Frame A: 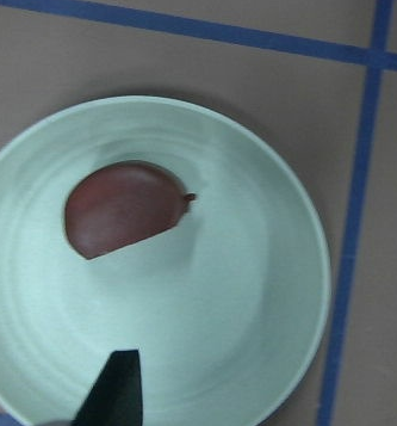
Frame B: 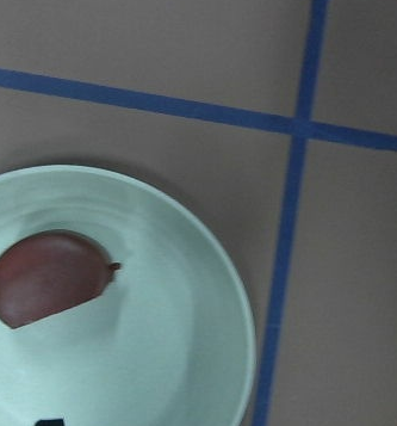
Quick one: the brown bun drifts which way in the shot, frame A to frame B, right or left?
left

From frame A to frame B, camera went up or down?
up

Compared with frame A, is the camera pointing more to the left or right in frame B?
right

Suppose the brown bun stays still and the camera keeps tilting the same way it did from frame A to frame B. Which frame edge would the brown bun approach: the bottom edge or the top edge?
the bottom edge

